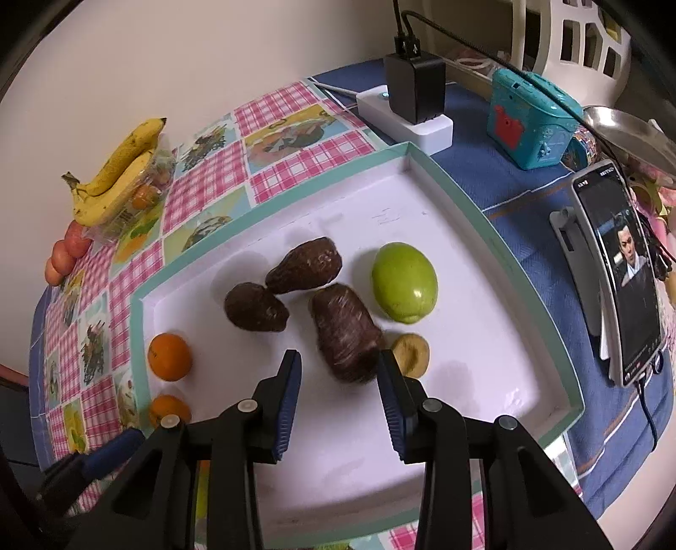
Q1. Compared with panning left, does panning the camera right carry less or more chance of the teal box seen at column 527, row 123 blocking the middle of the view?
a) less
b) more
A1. b

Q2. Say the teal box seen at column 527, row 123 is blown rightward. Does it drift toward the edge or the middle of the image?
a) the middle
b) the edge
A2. b

